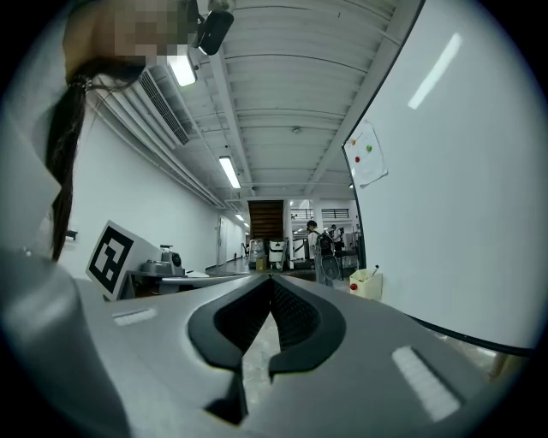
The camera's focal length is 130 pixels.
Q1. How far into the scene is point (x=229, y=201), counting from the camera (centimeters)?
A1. 386 centimetres

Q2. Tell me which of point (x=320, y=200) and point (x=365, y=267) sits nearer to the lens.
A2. point (x=365, y=267)

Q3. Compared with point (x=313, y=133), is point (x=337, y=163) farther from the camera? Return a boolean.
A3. true

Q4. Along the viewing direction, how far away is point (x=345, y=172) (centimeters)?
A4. 300 centimetres

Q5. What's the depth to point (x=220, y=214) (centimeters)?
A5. 430 centimetres

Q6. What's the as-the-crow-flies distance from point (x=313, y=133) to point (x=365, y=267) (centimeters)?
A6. 212 centimetres

